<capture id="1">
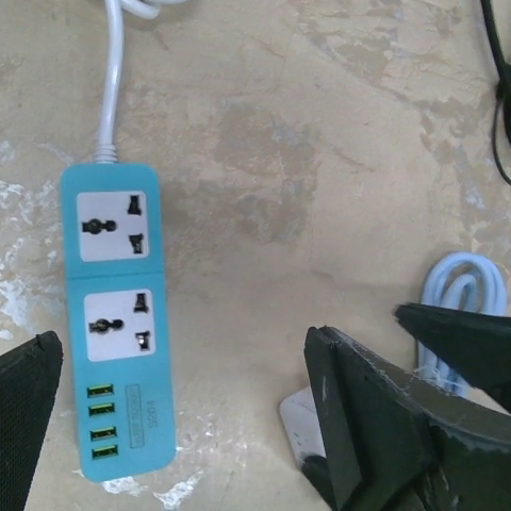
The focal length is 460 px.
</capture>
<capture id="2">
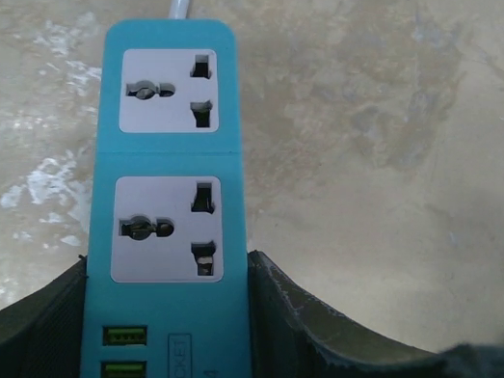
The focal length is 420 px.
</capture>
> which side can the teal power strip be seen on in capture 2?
left
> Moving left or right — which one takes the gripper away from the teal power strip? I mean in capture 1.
right
